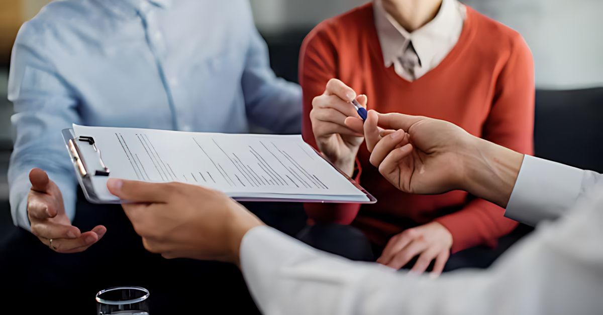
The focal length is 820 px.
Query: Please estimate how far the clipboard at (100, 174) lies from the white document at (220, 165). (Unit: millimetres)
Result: 152 mm
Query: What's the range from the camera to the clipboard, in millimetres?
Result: 851 mm.
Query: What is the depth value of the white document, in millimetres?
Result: It's 950 mm away.
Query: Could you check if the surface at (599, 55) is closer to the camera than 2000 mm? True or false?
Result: true
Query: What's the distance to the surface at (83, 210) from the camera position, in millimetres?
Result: Depth: 1131 mm.
